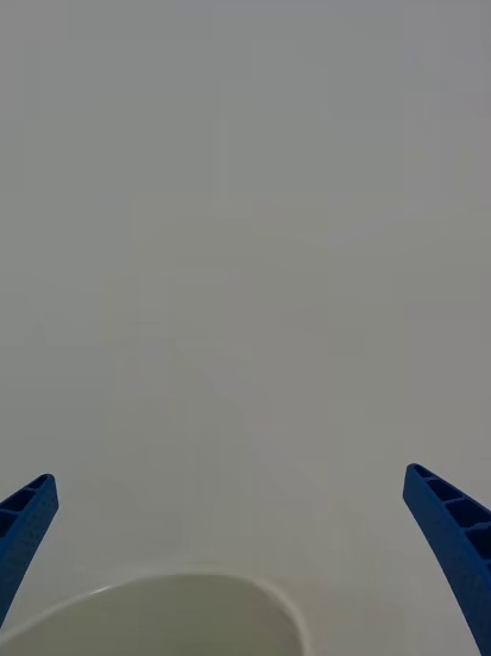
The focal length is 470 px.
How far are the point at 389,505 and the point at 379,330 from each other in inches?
4.53

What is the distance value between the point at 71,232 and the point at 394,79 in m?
0.227

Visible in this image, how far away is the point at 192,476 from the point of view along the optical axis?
292 mm

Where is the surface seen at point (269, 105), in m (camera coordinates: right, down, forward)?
(0.015, -0.139, 0.297)

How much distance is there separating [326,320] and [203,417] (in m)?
0.098

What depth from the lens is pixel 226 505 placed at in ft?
0.967

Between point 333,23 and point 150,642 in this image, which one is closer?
point 150,642

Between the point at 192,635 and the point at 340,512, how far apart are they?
11.9 cm

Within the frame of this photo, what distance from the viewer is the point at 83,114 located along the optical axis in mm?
297

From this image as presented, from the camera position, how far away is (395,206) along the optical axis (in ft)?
0.974

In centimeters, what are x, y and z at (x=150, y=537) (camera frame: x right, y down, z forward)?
(-6.1, 13.5, 29.2)

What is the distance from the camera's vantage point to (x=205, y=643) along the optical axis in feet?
0.891

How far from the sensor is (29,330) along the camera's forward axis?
285 mm

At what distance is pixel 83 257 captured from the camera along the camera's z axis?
289mm

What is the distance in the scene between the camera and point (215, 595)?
275mm

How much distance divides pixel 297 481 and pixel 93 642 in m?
0.158

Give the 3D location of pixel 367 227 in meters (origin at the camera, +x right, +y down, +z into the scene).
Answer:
(0.076, -0.062, 0.296)

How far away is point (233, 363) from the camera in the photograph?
11.48 inches

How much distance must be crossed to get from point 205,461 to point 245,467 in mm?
26
